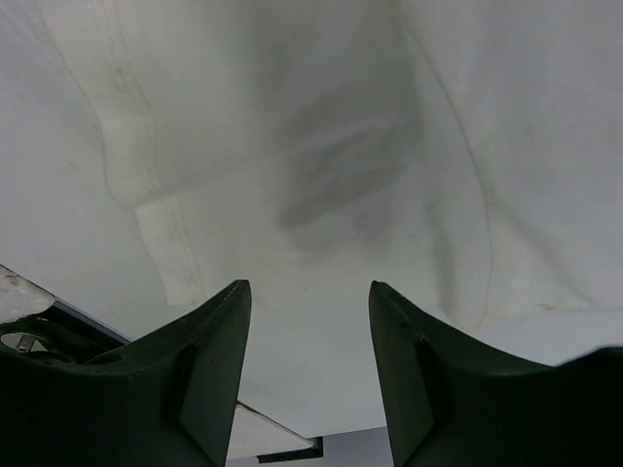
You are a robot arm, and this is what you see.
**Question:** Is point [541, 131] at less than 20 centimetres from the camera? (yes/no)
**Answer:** Yes.

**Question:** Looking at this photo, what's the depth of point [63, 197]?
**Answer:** Roughly 16.6 centimetres.

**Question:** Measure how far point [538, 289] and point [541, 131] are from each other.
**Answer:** Roughly 12.4 centimetres.

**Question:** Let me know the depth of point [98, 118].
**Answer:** Roughly 13.8 centimetres.

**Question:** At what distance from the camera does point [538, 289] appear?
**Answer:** Roughly 23.2 centimetres.

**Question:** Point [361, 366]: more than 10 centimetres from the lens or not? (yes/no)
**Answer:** Yes.

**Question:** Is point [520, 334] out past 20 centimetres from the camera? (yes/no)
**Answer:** Yes.

